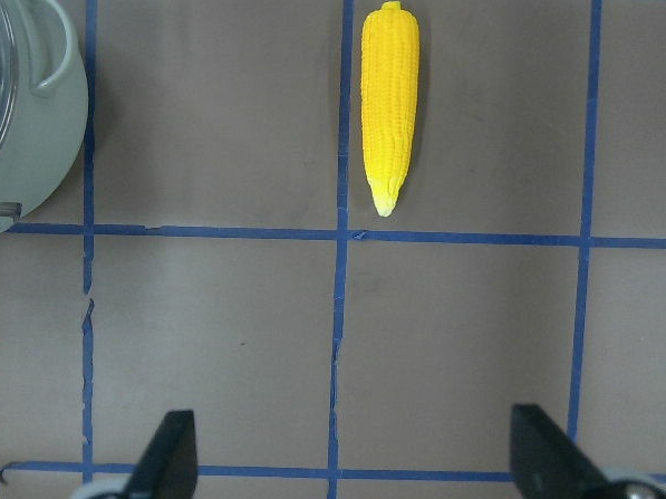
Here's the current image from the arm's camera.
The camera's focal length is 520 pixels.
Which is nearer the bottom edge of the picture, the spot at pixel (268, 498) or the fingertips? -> the spot at pixel (268, 498)
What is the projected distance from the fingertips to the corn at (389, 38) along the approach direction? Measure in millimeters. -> roughly 309 millimeters
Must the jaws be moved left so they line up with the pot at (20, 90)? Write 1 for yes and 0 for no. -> 1
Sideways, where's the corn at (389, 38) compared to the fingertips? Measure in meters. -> right: 0.053 meters
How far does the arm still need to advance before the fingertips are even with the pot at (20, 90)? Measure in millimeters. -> roughly 213 millimeters
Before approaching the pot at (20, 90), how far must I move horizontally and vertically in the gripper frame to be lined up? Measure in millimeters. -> left: 217 millimeters / up: 135 millimeters
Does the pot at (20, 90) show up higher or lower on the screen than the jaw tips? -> higher
